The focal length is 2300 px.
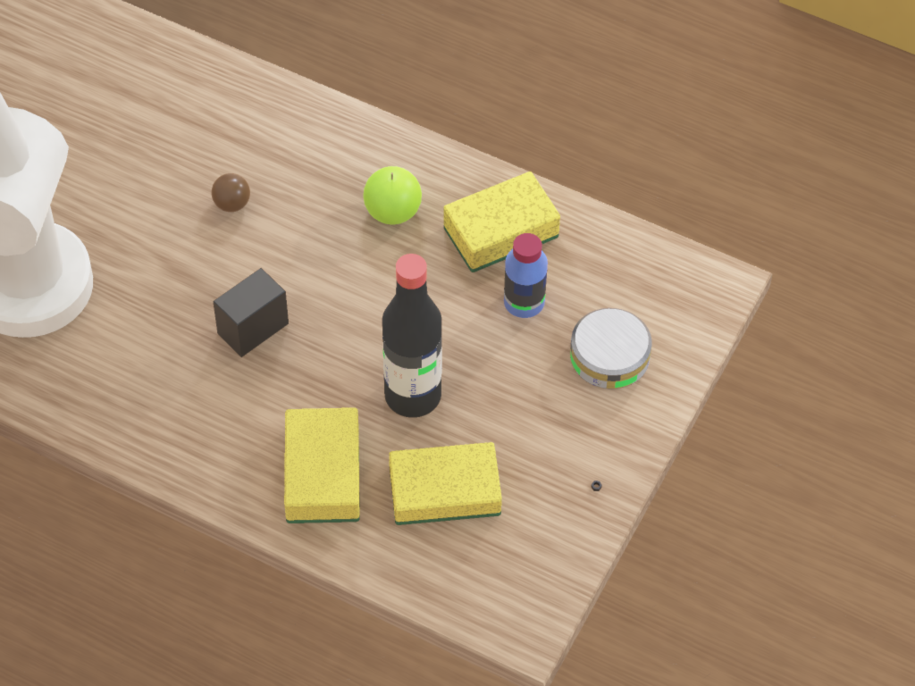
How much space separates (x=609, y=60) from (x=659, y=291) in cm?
125.0

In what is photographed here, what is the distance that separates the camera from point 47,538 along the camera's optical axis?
3.191 metres

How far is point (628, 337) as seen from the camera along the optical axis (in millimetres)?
2416

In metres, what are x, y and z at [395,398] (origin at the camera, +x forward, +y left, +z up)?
(2.380, 0.064, -0.058)

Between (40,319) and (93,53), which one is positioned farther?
(93,53)

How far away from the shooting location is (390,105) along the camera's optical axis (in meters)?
3.621

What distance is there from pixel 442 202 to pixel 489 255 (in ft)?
0.340

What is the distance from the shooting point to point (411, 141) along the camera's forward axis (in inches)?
102.45

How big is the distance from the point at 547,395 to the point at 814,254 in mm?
1158

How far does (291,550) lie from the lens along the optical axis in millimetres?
2313

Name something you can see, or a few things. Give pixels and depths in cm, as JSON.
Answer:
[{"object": "bottle", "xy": [412, 343], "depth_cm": 228.4}, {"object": "can", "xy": [610, 347], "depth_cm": 240.9}]

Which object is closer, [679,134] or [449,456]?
[449,456]

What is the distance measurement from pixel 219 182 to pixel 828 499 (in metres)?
1.134

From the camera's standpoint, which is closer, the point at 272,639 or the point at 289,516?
the point at 289,516

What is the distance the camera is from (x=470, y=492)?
2315 mm

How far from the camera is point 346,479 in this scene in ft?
7.596

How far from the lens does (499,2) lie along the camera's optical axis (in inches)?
147.33

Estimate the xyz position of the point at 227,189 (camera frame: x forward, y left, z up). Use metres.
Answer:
(2.512, 0.251, 0.167)
